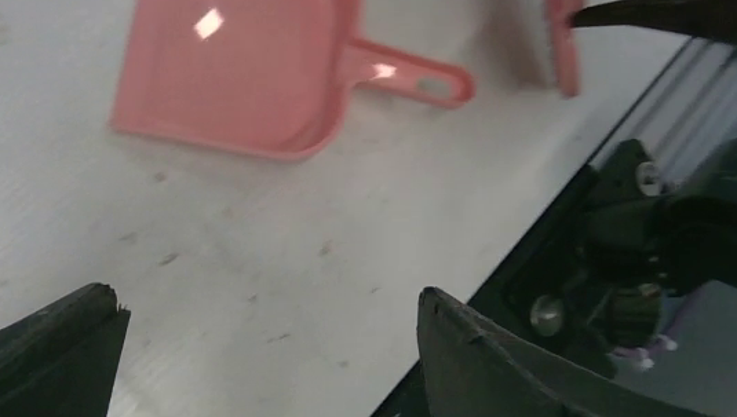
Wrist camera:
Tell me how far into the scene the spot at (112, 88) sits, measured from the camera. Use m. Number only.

0.305

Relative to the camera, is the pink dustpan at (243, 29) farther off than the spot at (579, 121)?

no

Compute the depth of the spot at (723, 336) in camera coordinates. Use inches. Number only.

22.7

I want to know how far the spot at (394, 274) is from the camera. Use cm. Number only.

39.1

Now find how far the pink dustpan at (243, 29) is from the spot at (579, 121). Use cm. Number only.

28.8

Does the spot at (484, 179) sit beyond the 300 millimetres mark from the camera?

yes

